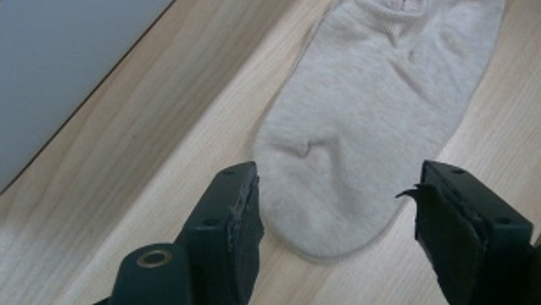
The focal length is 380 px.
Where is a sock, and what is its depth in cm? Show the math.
Position in the image: (365, 114)
Opposite edges: (299, 61), (443, 144)
Size in pixels = sqrt((443 - 299)^2 + (144 - 61)^2) = 166 px
Actual size: about 8.5 cm
Depth = focal length * actual size / size in pixels = 380 * 8.5 / 166 = 19.5 cm
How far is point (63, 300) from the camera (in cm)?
16.1
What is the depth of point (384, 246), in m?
0.187
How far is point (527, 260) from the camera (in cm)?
7.7
